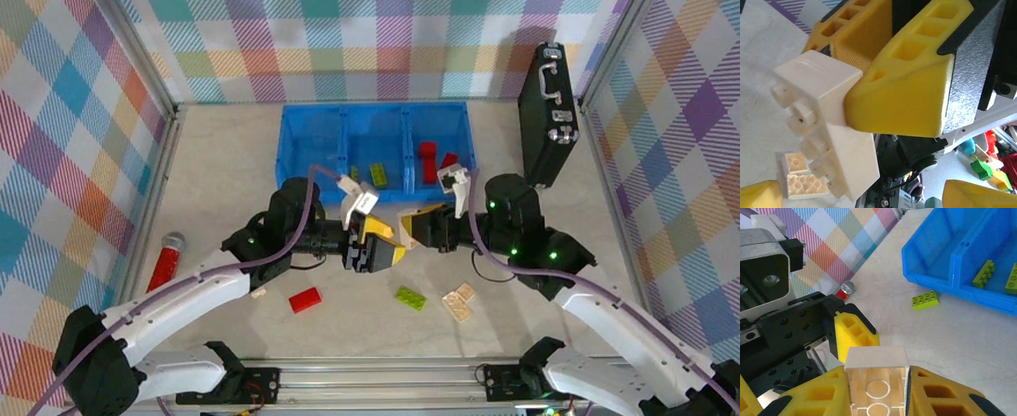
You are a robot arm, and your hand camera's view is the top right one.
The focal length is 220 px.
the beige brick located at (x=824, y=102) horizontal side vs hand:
left
